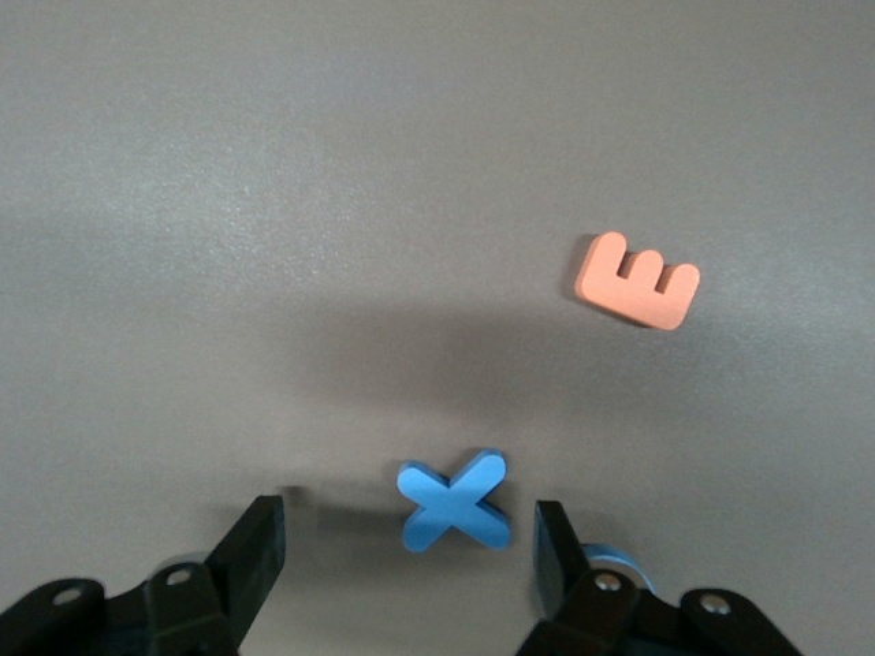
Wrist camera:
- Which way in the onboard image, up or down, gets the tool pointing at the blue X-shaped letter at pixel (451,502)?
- Up
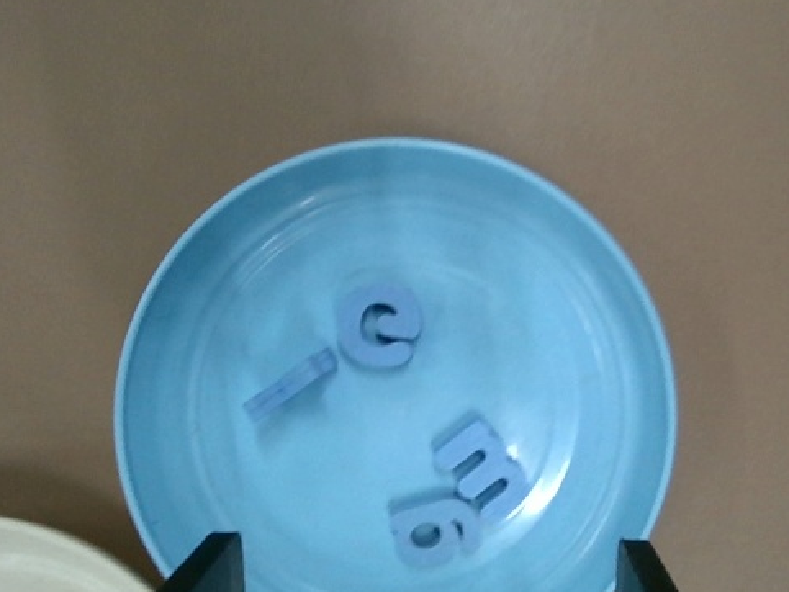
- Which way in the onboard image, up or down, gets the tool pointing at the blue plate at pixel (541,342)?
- Up
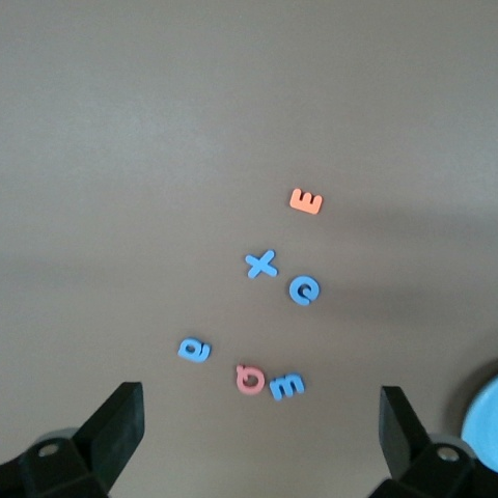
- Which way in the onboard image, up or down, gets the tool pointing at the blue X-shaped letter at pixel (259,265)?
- Up
